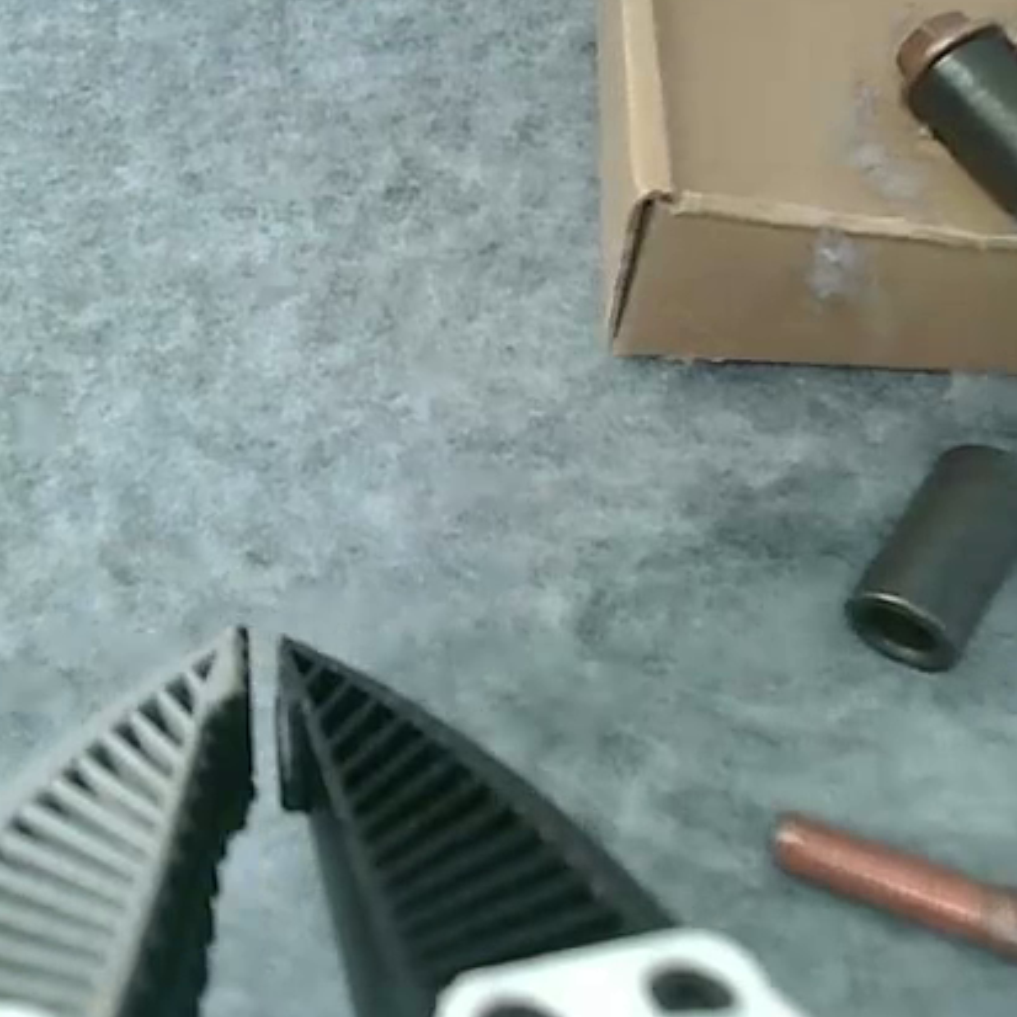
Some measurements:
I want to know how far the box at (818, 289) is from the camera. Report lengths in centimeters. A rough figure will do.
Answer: 17 centimeters.
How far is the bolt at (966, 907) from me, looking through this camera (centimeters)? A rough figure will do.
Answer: 15 centimeters.
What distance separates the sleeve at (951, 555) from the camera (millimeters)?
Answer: 163 millimeters.
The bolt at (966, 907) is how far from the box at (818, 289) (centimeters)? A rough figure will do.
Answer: 9 centimeters.
